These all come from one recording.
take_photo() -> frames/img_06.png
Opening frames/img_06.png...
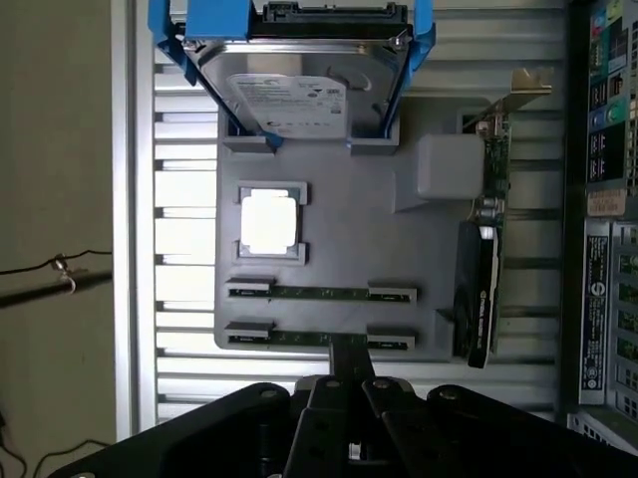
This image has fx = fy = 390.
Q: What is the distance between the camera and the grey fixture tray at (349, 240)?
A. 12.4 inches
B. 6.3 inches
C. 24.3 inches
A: A.
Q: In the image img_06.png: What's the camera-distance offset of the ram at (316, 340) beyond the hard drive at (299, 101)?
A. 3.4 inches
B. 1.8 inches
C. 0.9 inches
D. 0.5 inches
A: A.
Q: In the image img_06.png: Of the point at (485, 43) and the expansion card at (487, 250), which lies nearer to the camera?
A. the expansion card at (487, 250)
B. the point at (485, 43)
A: A.
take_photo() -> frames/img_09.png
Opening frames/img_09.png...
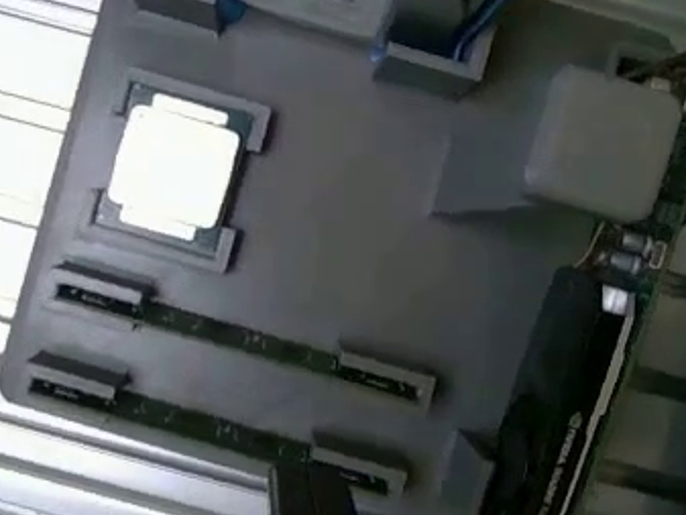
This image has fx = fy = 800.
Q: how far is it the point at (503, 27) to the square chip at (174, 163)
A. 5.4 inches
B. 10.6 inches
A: A.
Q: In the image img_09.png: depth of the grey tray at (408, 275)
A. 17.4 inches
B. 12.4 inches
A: B.
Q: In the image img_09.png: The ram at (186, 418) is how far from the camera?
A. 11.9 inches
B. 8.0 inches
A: A.
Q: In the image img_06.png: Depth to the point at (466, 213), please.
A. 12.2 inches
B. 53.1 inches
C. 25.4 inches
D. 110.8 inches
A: A.
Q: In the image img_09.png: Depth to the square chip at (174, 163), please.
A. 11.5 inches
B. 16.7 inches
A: A.
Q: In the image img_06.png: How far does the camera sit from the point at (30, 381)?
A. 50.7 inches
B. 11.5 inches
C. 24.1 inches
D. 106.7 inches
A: A.
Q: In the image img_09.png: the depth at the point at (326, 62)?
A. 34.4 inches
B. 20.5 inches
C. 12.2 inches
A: C.
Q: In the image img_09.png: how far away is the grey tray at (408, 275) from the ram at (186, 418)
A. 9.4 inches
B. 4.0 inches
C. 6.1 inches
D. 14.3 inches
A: B.
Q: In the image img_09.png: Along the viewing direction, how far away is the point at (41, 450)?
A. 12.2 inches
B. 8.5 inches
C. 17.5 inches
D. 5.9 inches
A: A.
